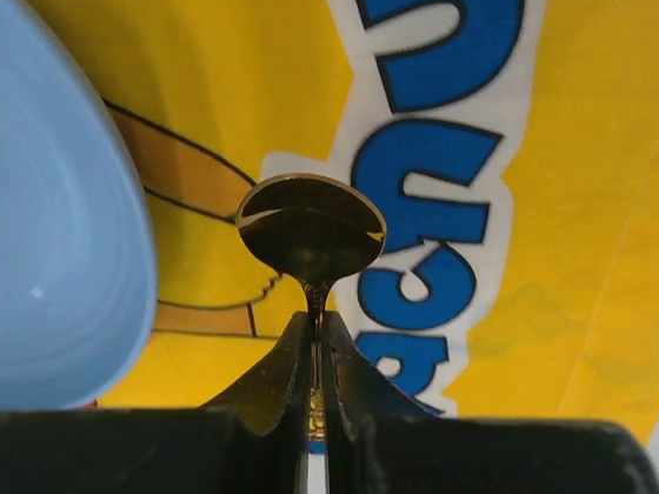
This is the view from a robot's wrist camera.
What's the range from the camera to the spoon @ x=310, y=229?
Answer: About 124 millimeters.
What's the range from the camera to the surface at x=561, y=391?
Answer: About 208 millimeters.
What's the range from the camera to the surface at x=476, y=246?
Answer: About 164 millimeters.
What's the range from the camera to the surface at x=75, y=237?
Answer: About 163 millimeters.
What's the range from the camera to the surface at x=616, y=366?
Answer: About 197 millimeters.
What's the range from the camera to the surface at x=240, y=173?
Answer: About 151 millimeters.
